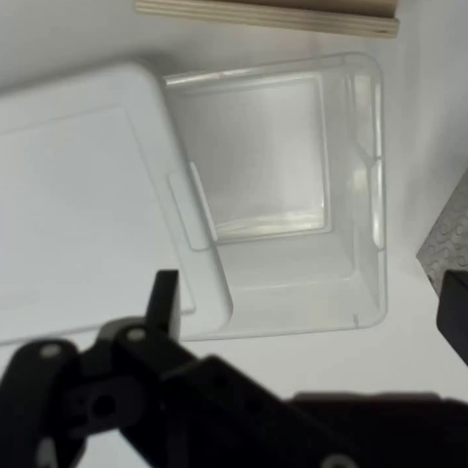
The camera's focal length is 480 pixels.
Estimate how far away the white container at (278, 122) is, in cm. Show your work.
Physical span ~ 25.5 cm
Opposite edges: (271, 65), (301, 332)
Apparent span = sqrt((301 - 271)**2 + (332 - 65)**2) = 269 px
Depth = focal length * physical span / apparent span = 480 * 25.5 / 269 = 45.5 cm
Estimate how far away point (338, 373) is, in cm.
53.7
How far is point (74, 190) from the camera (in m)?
0.332
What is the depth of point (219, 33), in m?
0.394
